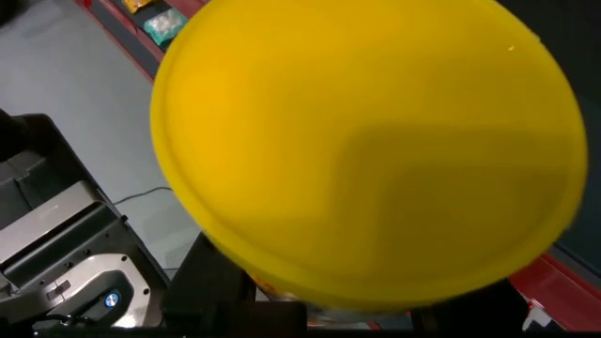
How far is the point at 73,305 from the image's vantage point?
1.278 ft

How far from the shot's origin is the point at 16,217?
43.2 centimetres

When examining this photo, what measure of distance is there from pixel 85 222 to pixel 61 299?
0.099 meters

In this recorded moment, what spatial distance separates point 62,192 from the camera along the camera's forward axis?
45.6 cm

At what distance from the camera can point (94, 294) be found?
39.9 centimetres

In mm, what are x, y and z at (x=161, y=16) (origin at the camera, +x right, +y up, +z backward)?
(-180, 205, -406)

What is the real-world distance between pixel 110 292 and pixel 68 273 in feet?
0.197

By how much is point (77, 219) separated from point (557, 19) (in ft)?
2.134

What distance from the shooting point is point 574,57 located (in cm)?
31.9

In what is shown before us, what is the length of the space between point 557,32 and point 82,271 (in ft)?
2.100

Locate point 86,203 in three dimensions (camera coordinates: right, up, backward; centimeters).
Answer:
(-30.4, -4.6, -44.4)

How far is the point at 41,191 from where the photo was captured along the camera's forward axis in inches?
17.94

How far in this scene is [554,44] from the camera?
1.087 feet

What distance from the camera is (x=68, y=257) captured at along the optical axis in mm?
417

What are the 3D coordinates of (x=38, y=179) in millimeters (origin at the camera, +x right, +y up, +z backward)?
(-390, -12, -465)

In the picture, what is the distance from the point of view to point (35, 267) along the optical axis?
1.333 feet

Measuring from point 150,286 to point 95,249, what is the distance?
4.02 inches
